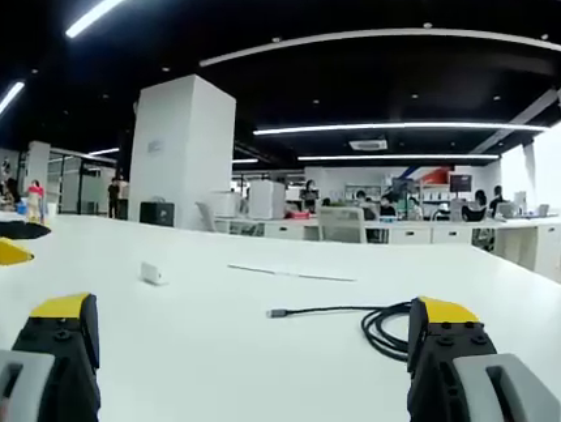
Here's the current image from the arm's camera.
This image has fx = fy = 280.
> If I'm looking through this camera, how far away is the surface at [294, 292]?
Around 18.5 in.
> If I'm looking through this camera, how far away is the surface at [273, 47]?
Around 103.3 in.
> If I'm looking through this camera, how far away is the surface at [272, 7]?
Around 83.9 in.
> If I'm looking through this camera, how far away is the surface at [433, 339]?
Around 3.2 in.
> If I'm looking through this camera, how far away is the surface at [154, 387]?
Around 6.6 in.
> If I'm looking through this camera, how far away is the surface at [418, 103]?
Around 155.1 in.
